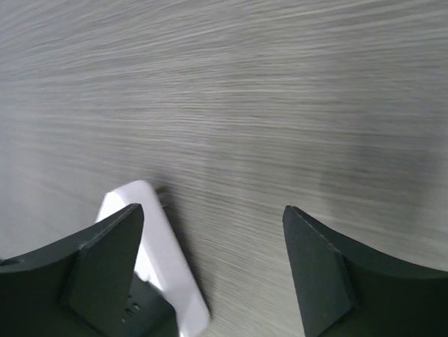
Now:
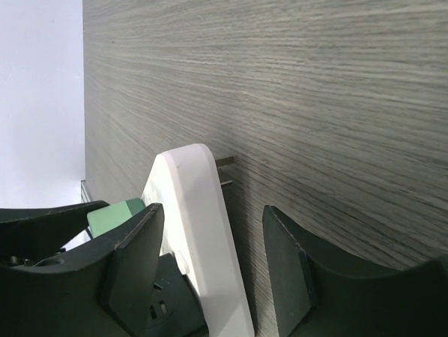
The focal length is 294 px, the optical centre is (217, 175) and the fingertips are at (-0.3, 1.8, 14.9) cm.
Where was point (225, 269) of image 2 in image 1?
[177, 267]
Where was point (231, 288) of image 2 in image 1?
[185, 282]
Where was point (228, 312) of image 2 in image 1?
[187, 300]
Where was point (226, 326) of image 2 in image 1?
[188, 312]
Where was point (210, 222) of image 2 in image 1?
[159, 234]
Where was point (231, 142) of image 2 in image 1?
[161, 177]
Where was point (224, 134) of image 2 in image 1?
[154, 172]
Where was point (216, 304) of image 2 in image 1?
[176, 295]
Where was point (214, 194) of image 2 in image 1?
[158, 214]
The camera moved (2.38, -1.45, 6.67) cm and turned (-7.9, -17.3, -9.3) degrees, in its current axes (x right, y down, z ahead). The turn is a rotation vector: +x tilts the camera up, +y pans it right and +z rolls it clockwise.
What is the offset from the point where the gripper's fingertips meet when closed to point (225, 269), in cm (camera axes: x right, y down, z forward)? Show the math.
Match in image 1: (177, 267)
Lens distortion: small
Corrected for the turn = (177, 267) rotated by (7.9, 17.3, 9.3) degrees = (255, 224)
Parallax in y = 224 - 269 = -45 px
Pixels from centre = 224 - 175 = 49 px
Depth = (focal length · move down - pixels from centre · move ahead) / parallax = (294 · (-1.45) - 49 · 6.67) / (-45) = (-426.3 - 326.83) / (-45) = -753.13 / (-45) = 16.7 cm
Right of the camera = (x - centre x) · depth / focal length = (225 - 217) · 16.7 / 294 = 0.5 cm
Down from the camera = (y - centre y) · depth / focal length = (269 - 175) · 16.7 / 294 = 5.3 cm
From the fingertips = (right, down, depth) - fingertips = (0.5, 5.3, 16.7) - (-0.3, 1.8, 14.9) = (0.8, 3.5, 1.8) cm
Is that point where the fingertips would close? no
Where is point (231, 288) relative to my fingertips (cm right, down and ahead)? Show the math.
Match in image 1: (185, 282)
Lens distortion: small
Corrected for the turn = (185, 282) rotated by (7.9, 17.3, 9.3) degrees = (261, 239)
Parallax in y = 239 - 288 = -49 px
Pixels from centre = 239 - 175 = 64 px
Depth = (focal length · move down - pixels from centre · move ahead) / parallax = (294 · (-1.45) - 64 · 6.67) / (-49) = (-426.3 - 426.88) / (-49) = -853.18 / (-49) = 17.4 cm
Right of the camera = (x - centre x) · depth / focal length = (231 - 217) · 17.4 / 294 = 0.8 cm
Down from the camera = (y - centre y) · depth / focal length = (288 - 175) · 17.4 / 294 = 6.7 cm
From the fingertips = (right, down, depth) - fingertips = (0.8, 6.7, 17.4) - (-0.3, 1.8, 14.9) = (1.1, 4.9, 2.5) cm
Is that point where the fingertips would close? no
